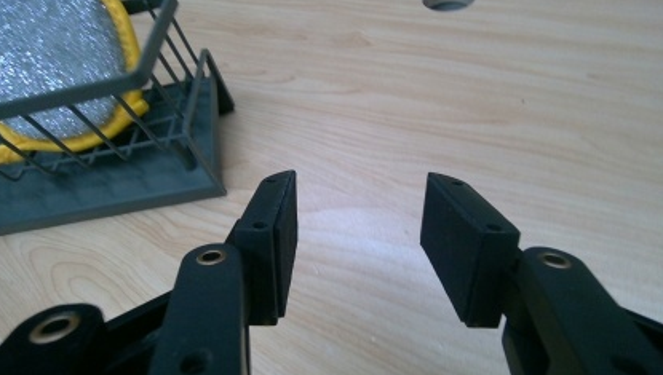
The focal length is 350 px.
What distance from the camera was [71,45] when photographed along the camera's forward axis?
0.670 feet

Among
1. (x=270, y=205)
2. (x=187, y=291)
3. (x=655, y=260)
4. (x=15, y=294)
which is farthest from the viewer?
(x=15, y=294)

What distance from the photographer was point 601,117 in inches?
8.84

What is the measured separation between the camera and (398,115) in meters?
0.258

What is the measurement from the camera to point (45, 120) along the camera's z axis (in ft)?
0.712

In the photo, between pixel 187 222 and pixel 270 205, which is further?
pixel 187 222

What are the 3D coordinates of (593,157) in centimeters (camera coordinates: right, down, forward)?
(15.9, -1.8, 20.9)

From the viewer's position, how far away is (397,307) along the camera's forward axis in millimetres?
181

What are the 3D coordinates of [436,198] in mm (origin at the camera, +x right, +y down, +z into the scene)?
(29, 3, 96)

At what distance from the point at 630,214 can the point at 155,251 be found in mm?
282

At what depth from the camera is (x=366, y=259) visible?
199mm

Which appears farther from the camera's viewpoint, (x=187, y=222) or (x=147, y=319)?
(x=187, y=222)

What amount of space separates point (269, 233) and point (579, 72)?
277 millimetres

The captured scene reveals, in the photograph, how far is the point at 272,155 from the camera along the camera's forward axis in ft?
0.850

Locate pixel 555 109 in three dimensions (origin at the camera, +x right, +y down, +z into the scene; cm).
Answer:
(15.2, -5.3, 23.5)

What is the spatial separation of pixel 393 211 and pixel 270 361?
0.355 feet

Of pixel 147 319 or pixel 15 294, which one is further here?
pixel 15 294

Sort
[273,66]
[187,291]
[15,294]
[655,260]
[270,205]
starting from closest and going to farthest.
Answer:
[187,291] < [270,205] < [655,260] < [15,294] < [273,66]

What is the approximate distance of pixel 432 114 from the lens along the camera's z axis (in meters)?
0.253

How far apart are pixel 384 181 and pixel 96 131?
0.183 meters

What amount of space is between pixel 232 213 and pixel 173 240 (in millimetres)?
43

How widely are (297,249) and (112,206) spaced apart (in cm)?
14.1

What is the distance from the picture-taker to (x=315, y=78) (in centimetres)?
30.2
